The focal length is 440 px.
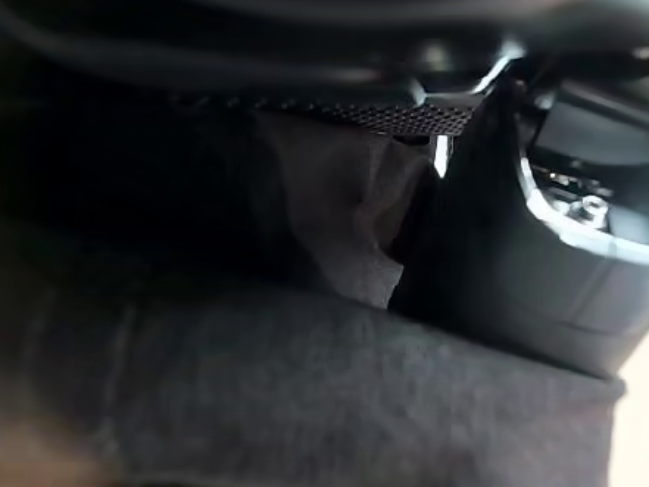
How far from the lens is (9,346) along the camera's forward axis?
62 millimetres

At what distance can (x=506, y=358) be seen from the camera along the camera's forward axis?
0.067m

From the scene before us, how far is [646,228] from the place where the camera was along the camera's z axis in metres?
0.058

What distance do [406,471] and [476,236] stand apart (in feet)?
0.112

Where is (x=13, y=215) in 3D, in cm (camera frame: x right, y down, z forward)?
(-4.5, -0.4, 7.2)

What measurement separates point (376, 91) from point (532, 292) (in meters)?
0.036

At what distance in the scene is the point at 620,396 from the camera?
0.065 metres

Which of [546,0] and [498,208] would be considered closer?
[546,0]

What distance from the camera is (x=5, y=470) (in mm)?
62

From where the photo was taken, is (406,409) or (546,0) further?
(406,409)

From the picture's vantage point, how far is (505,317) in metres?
0.067

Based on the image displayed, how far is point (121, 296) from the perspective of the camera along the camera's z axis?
0.066 meters

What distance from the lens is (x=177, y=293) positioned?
0.223 ft

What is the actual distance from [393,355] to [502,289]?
0.063 ft

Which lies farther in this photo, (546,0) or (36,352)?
(36,352)

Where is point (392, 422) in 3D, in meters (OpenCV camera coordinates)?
(0.009, 0.024, 0.061)

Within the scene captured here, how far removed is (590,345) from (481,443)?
2.3 centimetres

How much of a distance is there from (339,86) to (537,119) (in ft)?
0.092

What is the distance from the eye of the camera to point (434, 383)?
0.211 ft

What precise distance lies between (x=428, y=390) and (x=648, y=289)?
3.4cm

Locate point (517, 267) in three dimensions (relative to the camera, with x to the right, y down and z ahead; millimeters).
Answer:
(28, 3, 62)
